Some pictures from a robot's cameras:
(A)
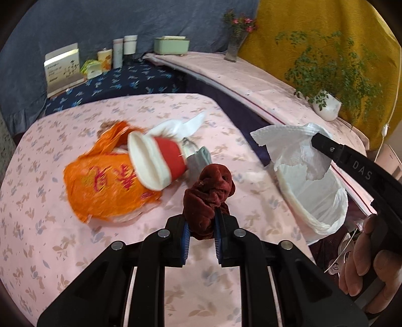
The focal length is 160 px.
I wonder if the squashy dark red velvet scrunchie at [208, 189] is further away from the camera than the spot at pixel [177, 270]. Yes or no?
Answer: No
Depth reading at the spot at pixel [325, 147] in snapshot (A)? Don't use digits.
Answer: Twelve centimetres
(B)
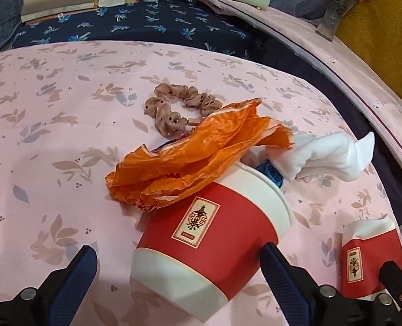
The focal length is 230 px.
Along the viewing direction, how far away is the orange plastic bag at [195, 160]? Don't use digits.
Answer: Eleven centimetres
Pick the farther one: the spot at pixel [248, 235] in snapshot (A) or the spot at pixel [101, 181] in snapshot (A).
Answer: The spot at pixel [101, 181] in snapshot (A)
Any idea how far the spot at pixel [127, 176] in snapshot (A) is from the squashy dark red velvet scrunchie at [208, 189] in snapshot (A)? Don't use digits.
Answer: Twelve centimetres
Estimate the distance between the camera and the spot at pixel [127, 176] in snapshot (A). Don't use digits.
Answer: Eighteen centimetres
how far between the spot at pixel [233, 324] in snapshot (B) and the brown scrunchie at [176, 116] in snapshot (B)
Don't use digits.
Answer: Seventeen centimetres
